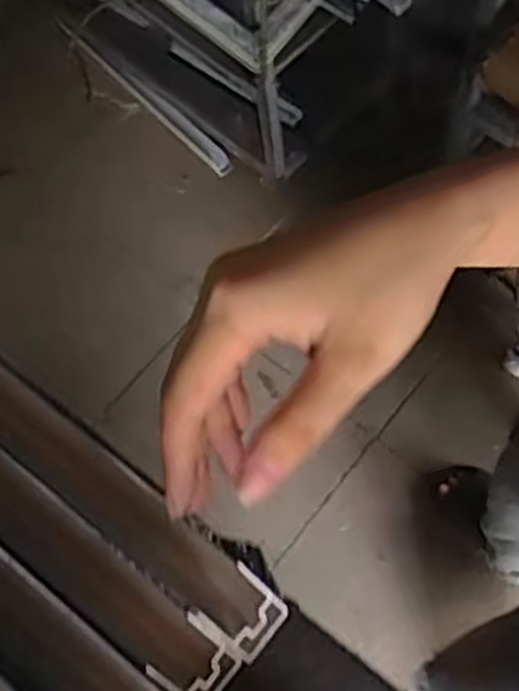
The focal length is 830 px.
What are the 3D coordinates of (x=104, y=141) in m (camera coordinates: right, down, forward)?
(-0.347, -0.460, 1.893)

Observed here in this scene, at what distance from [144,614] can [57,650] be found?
0.05 metres

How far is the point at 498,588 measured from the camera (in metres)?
1.45

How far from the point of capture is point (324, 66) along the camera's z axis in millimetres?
1757

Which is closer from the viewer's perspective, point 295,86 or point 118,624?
point 118,624

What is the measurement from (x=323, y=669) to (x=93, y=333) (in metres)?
1.36

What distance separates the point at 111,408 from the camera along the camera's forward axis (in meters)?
1.63

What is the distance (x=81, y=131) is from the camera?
1918 millimetres

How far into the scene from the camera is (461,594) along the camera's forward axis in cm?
146.6

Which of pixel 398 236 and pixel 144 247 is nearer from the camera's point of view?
pixel 398 236

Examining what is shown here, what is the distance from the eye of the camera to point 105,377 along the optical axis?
1674 mm

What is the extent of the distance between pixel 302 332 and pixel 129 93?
1728mm

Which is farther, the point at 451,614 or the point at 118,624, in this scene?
the point at 451,614

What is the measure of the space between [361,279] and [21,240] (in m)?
1.58

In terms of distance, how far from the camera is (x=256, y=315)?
28.0 cm

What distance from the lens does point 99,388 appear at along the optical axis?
65.68 inches

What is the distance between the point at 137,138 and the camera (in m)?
1.89

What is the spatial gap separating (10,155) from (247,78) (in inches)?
30.26

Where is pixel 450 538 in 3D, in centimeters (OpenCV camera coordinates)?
(34.6, 34.9, 148.1)

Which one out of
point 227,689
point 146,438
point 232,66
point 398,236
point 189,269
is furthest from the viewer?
point 189,269

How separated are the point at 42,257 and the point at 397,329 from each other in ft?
5.09

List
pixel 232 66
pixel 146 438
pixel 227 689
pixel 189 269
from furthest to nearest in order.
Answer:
pixel 189 269, pixel 146 438, pixel 232 66, pixel 227 689

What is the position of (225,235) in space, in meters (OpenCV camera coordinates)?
(-0.071, -0.243, 1.831)
